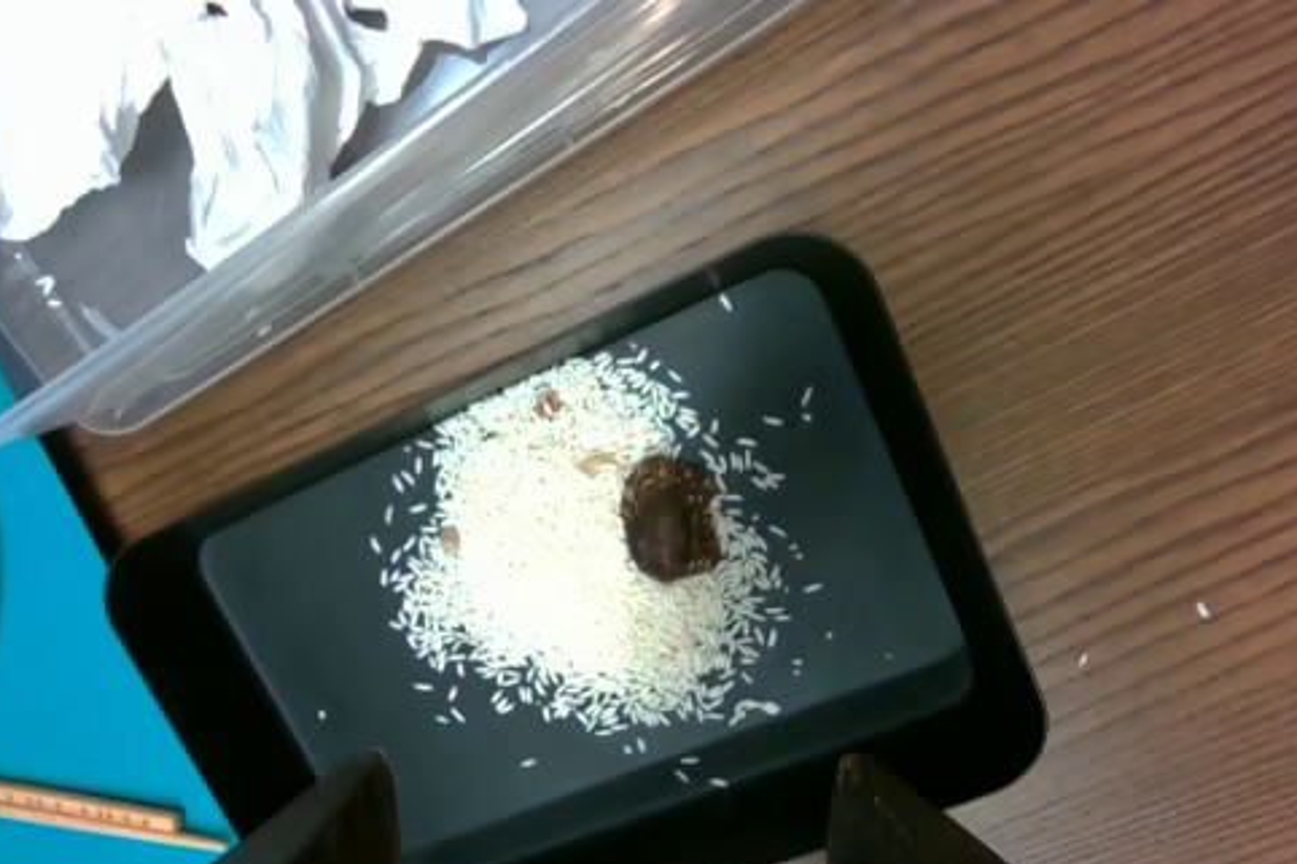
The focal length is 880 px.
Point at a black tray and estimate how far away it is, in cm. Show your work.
Pixel: (294, 582)
Edge pixels: (234, 820), (951, 480)
Size in the image = √((951 - 234)² + (820 - 480)²) = 794 px
Real size ≈ 28.1 cm
Distance = focal length · real size / size in the image = 880 · 28.1 / 794 = 31.1 cm
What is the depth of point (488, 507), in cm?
31.2
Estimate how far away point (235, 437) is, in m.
0.321
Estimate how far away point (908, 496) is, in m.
0.297
